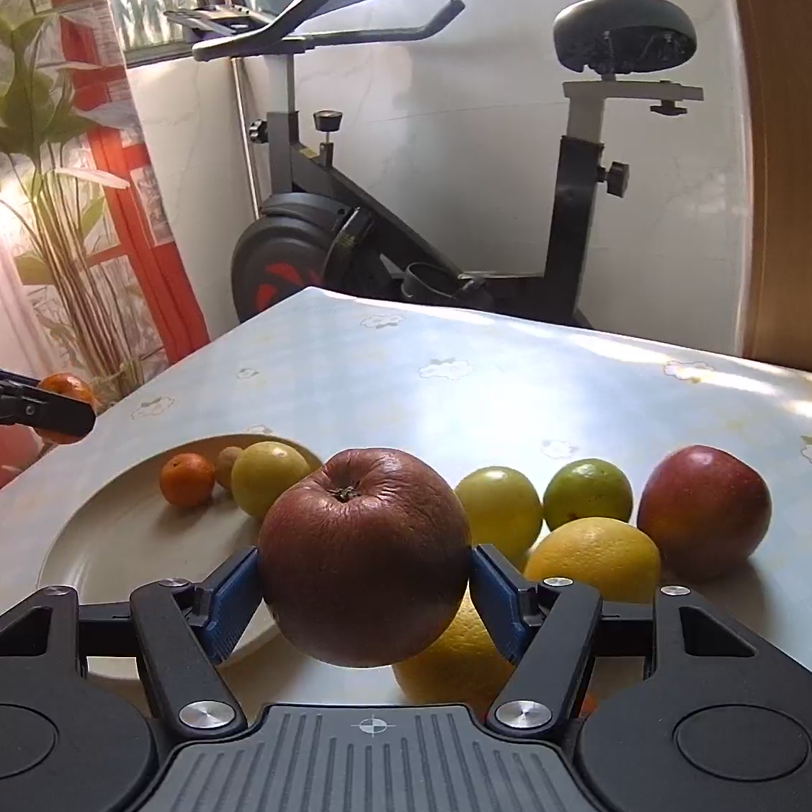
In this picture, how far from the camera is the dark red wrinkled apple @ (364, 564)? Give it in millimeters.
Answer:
Roughly 115 mm.
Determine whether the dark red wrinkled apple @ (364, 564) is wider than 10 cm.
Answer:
no
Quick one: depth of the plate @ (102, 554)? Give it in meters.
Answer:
About 0.322 m from the camera.
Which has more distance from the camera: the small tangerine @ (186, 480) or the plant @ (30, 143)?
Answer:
I think the plant.
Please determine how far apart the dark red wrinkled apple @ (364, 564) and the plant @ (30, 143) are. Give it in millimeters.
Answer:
I'd say 860 mm.
